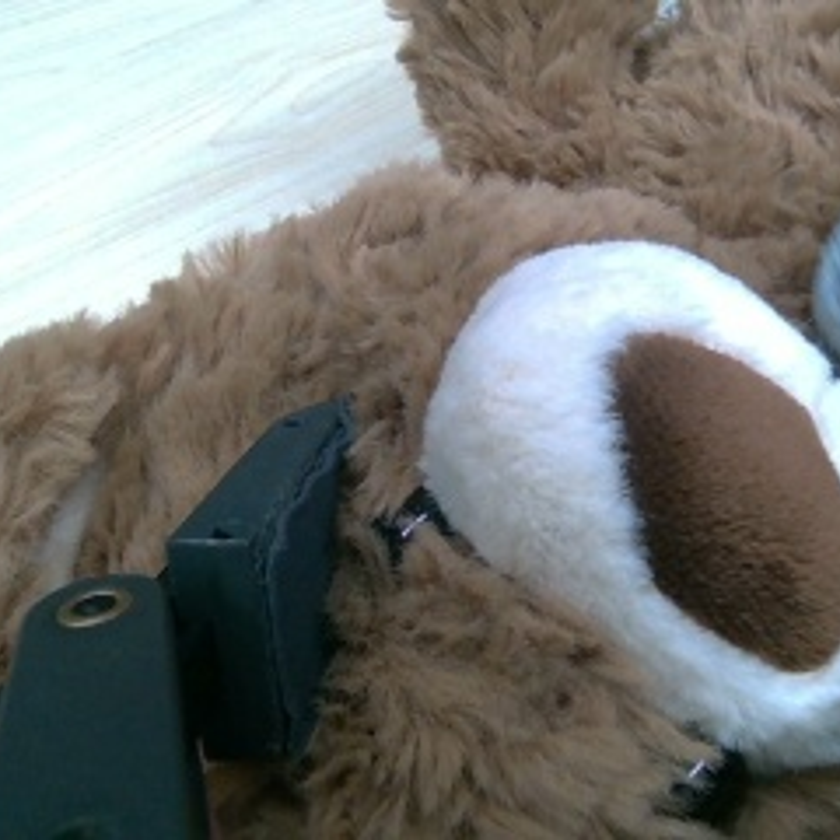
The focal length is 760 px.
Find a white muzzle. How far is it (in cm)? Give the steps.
Location: (533, 414)
Edge pixels: (593, 619), (818, 351)
Apparent size = sqrt((818 - 593)^2 + (619 - 351)^2) = 350 px
Real size ≈ 4.0 cm
Depth = focal length * real size / apparent size = 760 * 4.0 / 350 = 8.7 cm
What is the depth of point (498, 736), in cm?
7.6
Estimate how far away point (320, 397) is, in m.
0.099
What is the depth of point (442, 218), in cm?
11.0
